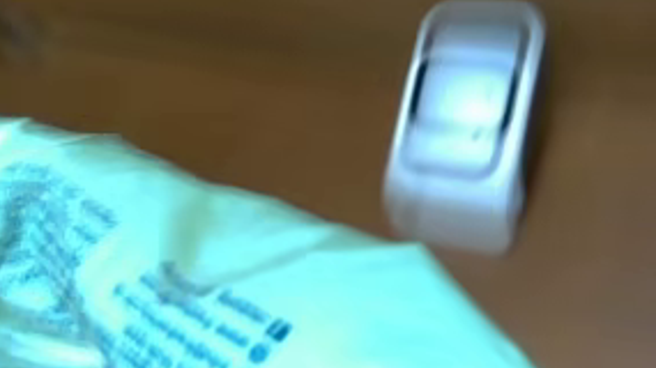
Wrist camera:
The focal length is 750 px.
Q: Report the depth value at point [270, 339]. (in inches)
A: The depth is 2.9 in.
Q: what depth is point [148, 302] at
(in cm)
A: It's about 8.1 cm away.
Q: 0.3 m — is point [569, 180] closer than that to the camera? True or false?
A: false
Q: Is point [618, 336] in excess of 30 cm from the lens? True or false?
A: true
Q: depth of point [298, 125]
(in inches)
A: It's roughly 26.2 in from the lens.
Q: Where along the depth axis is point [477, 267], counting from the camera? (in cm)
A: About 52.7 cm from the camera.
